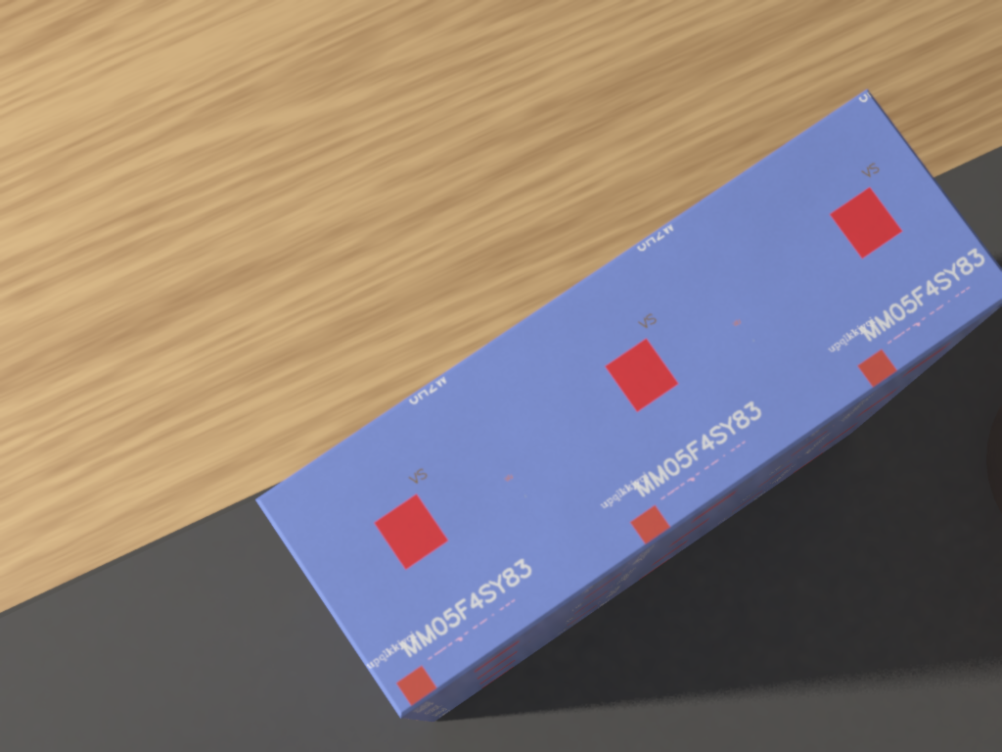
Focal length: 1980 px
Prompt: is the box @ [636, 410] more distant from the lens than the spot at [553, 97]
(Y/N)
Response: N.

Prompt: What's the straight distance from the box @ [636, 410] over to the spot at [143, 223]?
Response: Approx. 44.7 in.

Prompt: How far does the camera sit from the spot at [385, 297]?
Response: Approx. 58.7 in.

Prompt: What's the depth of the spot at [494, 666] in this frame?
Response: Approx. 19.0 in.

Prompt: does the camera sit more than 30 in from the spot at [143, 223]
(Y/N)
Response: Y.

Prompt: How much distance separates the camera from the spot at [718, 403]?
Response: Approx. 16.2 in.

